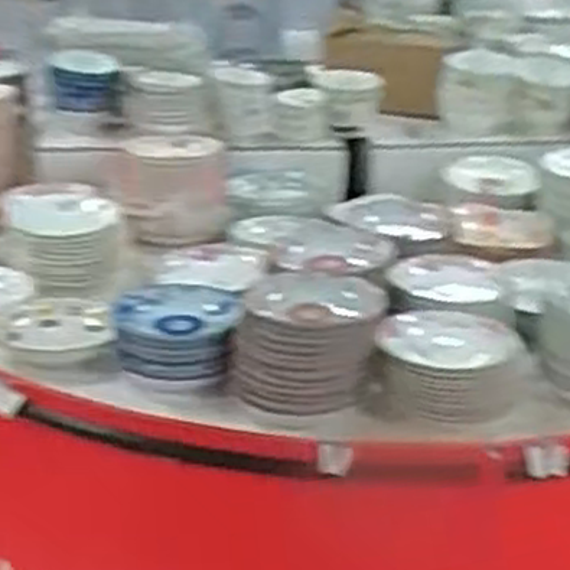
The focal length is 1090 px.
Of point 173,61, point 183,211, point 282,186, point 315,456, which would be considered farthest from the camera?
point 173,61

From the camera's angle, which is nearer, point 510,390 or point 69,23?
point 510,390

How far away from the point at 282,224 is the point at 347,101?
441 millimetres

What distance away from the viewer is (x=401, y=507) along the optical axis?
54.31 inches

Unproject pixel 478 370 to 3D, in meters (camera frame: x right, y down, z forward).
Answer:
(0.252, 0.111, 1.414)

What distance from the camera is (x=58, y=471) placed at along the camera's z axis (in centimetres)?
145.6

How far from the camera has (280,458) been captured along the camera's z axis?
1.344 meters

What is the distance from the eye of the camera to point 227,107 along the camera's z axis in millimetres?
2046

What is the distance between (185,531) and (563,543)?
1.645ft

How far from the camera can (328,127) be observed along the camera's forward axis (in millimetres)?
2150

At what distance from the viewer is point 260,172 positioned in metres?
2.091

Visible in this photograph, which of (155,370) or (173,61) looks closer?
(155,370)

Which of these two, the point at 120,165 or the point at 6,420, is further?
the point at 120,165

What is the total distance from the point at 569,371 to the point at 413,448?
277 millimetres

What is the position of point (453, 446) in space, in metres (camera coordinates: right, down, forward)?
(0.214, 0.205, 1.369)

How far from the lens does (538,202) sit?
2.064 m

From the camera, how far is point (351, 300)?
1464 millimetres

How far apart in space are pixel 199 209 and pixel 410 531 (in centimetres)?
72.5

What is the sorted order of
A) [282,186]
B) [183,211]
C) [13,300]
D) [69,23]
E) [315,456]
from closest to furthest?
[315,456] → [13,300] → [183,211] → [282,186] → [69,23]

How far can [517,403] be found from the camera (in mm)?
1392

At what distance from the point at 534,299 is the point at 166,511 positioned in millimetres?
611

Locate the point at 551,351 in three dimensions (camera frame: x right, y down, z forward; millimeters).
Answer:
(368, 91, 1493)

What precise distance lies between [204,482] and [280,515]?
4.25 inches
